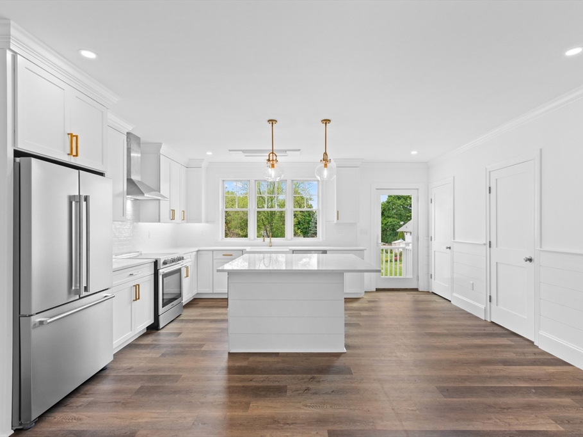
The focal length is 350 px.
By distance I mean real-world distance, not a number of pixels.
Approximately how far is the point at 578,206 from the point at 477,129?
164cm

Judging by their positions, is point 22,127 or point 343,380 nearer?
point 22,127

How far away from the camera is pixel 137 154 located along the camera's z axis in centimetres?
474

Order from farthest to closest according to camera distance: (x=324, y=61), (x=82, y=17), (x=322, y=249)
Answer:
1. (x=322, y=249)
2. (x=324, y=61)
3. (x=82, y=17)

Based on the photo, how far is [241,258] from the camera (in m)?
4.27

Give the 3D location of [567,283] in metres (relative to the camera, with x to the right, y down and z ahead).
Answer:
(2.63, 0.62, 3.38)

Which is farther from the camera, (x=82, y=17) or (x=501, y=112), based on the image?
(x=501, y=112)

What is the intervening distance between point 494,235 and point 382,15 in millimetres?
3642

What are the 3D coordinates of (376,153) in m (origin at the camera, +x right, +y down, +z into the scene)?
(1.46, -1.12, 5.99)

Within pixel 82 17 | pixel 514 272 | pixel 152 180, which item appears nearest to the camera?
pixel 82 17

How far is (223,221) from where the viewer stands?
6781mm

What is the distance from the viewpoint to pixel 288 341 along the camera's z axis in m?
3.54

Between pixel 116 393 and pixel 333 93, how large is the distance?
3.12m

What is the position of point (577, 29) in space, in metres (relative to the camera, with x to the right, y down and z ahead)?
(1.80, -1.19, 2.23)

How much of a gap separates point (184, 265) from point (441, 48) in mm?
4425

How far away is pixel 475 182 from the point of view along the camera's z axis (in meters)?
5.15

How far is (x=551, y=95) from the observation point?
11.0 ft

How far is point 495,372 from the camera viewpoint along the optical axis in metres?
3.08

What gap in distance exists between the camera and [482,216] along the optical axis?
4.92 meters

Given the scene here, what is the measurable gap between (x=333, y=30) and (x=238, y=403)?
2631 mm

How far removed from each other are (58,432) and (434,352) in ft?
10.6

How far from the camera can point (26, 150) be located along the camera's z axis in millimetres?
2201
